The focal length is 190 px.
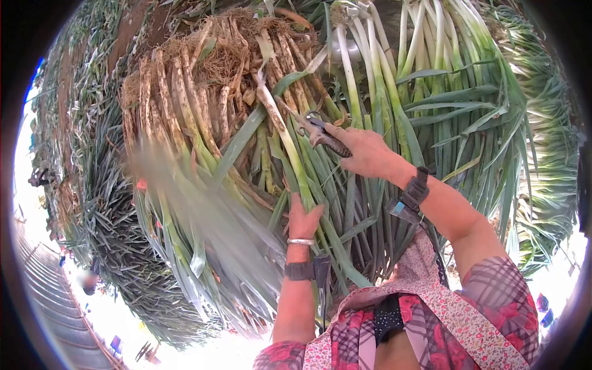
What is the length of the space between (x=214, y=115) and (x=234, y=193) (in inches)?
7.83

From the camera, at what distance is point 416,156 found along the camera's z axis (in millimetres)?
423

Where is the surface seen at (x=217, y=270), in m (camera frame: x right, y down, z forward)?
(-0.221, 0.206, 0.424)

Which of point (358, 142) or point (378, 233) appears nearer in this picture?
point (358, 142)

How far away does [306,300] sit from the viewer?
0.34 metres

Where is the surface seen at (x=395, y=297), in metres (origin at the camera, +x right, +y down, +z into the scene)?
(0.157, 0.183, 0.259)

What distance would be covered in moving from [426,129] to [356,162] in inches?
12.25

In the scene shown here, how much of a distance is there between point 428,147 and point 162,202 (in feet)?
2.35

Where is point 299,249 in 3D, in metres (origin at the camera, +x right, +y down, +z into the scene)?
(-0.007, 0.116, 0.363)

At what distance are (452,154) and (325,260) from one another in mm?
426

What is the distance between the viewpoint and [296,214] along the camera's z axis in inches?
15.38

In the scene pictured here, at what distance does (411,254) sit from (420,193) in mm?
312

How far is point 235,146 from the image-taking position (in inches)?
15.65

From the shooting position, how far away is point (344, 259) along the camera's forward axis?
41.4 centimetres

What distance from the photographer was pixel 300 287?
34.1 cm

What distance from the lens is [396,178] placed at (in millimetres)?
281

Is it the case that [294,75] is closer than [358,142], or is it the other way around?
[358,142]

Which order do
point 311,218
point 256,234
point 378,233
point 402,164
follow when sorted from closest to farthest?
point 402,164, point 311,218, point 256,234, point 378,233

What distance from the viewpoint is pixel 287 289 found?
0.34 metres

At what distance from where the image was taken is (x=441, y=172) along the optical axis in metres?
0.42

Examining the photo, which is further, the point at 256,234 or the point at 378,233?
the point at 378,233

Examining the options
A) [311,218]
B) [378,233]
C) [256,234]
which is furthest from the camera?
[378,233]

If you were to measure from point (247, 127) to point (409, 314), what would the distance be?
480 mm
